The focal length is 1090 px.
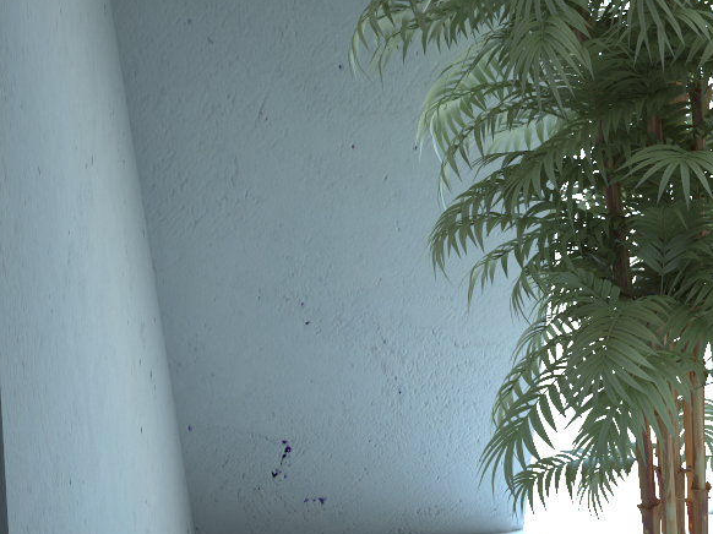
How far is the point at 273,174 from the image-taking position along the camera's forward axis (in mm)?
2873

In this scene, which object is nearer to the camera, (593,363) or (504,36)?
(593,363)

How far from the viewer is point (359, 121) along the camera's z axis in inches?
110

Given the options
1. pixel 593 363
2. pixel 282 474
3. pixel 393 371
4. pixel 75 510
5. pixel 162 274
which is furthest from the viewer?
pixel 282 474

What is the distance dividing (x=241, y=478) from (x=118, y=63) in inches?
57.3

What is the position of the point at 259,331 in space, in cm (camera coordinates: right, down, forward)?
(-28, 19, 317)

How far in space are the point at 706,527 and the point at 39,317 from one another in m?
1.18

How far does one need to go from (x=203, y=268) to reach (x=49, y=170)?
1187 millimetres

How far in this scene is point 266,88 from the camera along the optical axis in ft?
8.97

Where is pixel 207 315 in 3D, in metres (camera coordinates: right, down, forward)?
(-0.42, 0.14, 3.12)

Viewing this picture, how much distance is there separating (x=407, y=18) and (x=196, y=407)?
159 centimetres

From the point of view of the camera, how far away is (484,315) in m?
3.19

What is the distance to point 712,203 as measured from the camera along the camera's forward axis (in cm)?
202

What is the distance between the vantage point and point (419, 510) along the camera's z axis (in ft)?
12.0

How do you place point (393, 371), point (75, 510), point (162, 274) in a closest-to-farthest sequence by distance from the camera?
point (75, 510), point (162, 274), point (393, 371)

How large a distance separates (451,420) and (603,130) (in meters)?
1.82

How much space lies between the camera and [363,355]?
3.25 metres

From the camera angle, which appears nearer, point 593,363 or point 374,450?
point 593,363

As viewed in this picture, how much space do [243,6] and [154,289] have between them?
0.85 m

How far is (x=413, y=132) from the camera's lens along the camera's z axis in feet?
9.28

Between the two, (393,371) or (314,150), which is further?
(393,371)

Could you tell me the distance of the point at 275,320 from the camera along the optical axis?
10.3ft

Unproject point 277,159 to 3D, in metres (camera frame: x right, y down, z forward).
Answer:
(-0.20, -0.28, 2.85)
